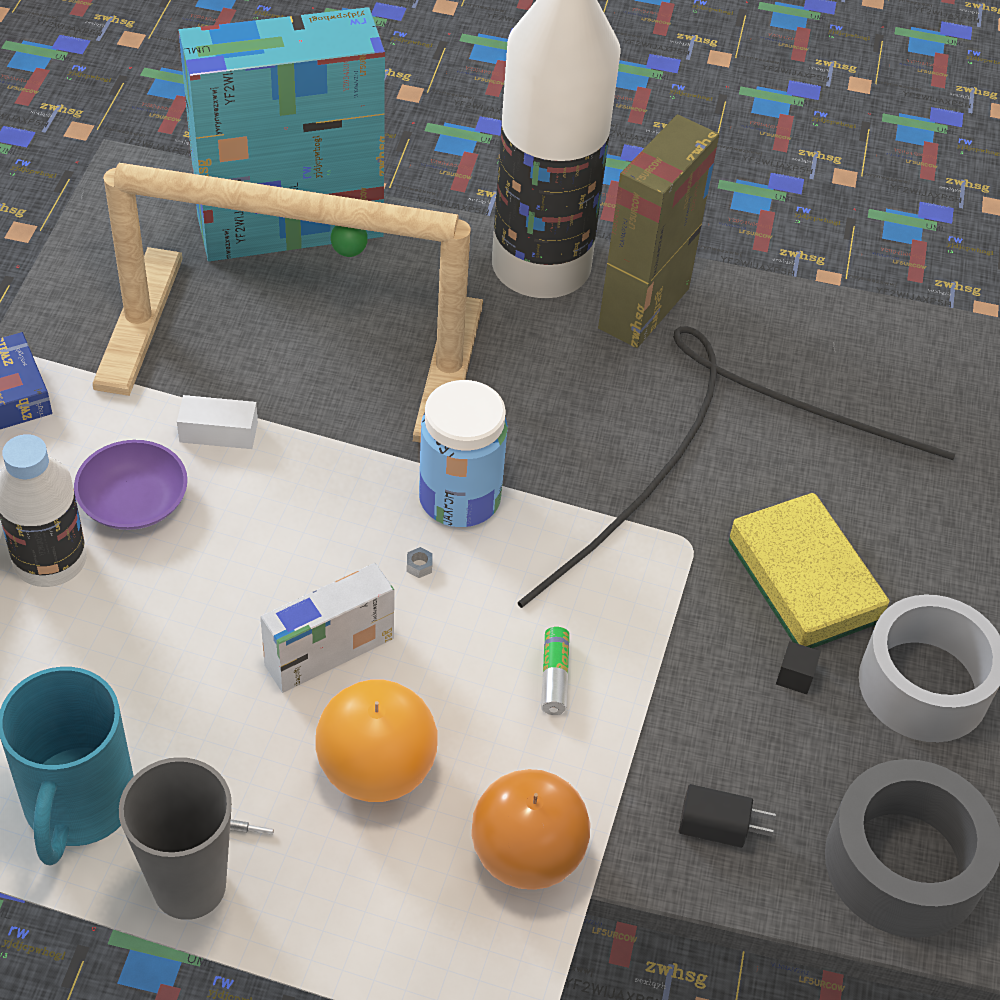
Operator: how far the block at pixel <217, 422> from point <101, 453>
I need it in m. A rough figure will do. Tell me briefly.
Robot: Roughly 0.1 m in a straight line.
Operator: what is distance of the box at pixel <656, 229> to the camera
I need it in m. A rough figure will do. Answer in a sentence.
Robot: It's about 1.4 m away.
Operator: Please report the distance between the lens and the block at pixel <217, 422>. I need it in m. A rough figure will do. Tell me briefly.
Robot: About 1.4 m.
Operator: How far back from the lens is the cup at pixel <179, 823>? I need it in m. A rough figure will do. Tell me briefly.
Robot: 1.2 m from the camera.
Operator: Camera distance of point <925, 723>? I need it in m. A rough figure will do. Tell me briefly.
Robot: 1.3 m, roughly.
